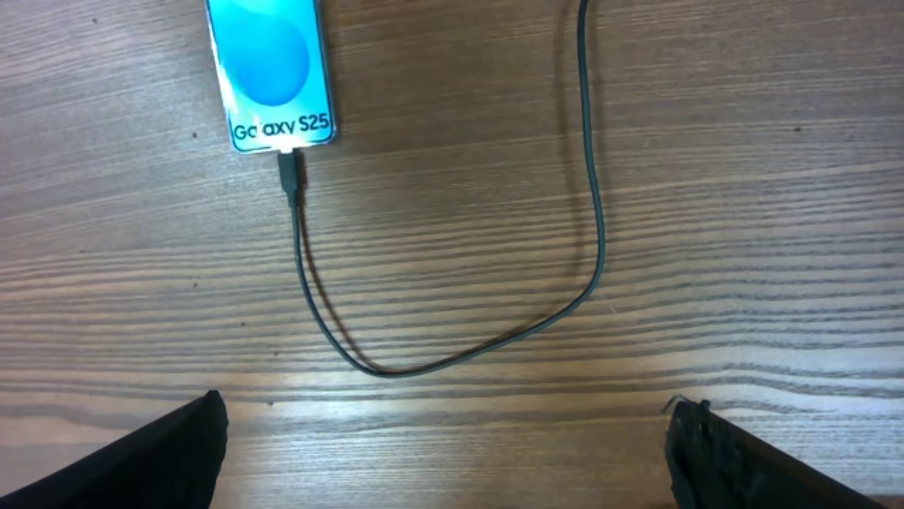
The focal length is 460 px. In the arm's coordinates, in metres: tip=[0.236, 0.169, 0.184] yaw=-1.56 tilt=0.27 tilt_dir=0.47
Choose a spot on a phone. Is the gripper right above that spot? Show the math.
Phone: at (270, 64)
Spot straight below the gripper: (486, 251)
Gap right in the picture: about -0.132 m
Gap up in the picture: about 0.111 m
Picture right, in the arm's axes = (cos(yaw), sin(yaw)) = (cos(-1.56), sin(-1.56)) = (0.011, -1.000)
Picture up, in the arm's axes = (-sin(yaw), cos(yaw)) = (1.000, 0.011)
Move = gap right * picture right + gap up * picture up = -0.132 * (0.011, -1.000) + 0.111 * (1.000, 0.011) = (0.110, 0.133) m
Target = tip + move = (0.236, 0.169) + (0.110, 0.133) = (0.346, 0.302) m
Length of the move = sqrt(0.110^2 + 0.133^2) = 0.173 m
Lined up (within 0.02 m)? 0.173 >= 0.02, so no
